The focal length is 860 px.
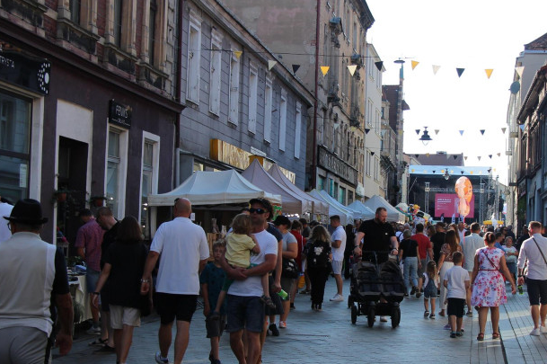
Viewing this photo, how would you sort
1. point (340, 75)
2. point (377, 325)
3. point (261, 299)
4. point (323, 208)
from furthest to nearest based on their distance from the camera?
point (340, 75), point (323, 208), point (377, 325), point (261, 299)

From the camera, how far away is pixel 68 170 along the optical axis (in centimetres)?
1763

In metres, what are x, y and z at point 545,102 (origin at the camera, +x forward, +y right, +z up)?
(38.37, 12.26, 3.57)

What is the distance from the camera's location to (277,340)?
12.2 metres

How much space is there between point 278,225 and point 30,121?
16.1 ft

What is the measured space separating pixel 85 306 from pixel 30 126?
494 cm

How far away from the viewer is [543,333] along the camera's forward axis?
13657mm

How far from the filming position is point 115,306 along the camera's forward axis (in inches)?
365

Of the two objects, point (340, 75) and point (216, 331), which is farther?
point (340, 75)

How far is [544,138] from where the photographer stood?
40287 millimetres

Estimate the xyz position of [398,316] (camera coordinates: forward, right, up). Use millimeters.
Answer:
(14310, 2089, -2256)

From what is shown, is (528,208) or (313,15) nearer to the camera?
(313,15)

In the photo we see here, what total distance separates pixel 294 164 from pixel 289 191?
1577 centimetres

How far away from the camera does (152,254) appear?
9085 mm

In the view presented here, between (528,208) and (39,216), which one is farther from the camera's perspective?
(528,208)

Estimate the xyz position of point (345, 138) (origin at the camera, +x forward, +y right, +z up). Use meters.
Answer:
(50.35, 4.20, 2.51)

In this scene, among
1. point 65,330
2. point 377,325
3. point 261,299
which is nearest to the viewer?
point 65,330

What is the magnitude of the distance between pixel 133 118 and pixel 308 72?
68.0 feet

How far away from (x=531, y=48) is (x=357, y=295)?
130ft

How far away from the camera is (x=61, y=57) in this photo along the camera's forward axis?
16056 mm

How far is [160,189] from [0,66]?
7917mm

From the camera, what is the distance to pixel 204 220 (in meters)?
23.3

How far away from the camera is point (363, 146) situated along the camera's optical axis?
59238 millimetres
